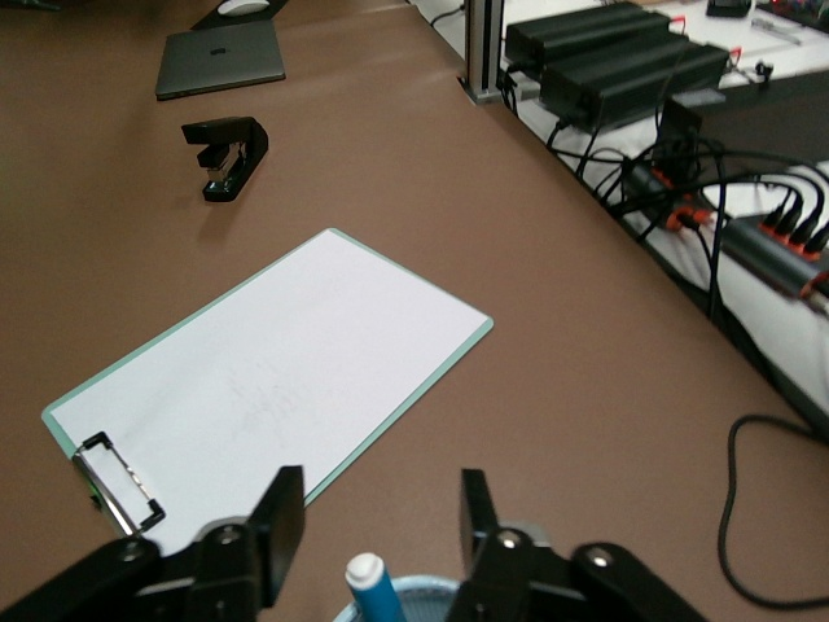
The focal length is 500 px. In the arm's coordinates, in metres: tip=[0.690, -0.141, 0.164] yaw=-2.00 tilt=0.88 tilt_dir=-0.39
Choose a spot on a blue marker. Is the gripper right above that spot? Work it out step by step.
Blue marker: at (377, 592)
Going straight down, the gripper lands at: (413, 619)
Gap right in the picture ≈ -0.002 m
Gap up in the picture ≈ -0.027 m (as if seen from straight overhead; perspective puts the point's pixel above the landing spot)
Picture right, in the arm's axes = (cos(yaw), sin(yaw)) = (cos(-2.00), sin(-2.00)) = (-0.416, -0.909)
Picture up, in the arm's axes = (-sin(yaw), cos(yaw)) = (0.909, -0.416)
Move = gap right * picture right + gap up * picture up = -0.002 * (-0.416, -0.909) + (-0.027) * (0.909, -0.416) = (-0.024, 0.013) m
Target = tip + move = (0.690, -0.141) + (-0.024, 0.013) = (0.666, -0.128) m
Length of the move = sqrt((-0.024)^2 + 0.013^2) = 0.027 m
Lined up (within 0.02 m)? 0.027 >= 0.02, so no
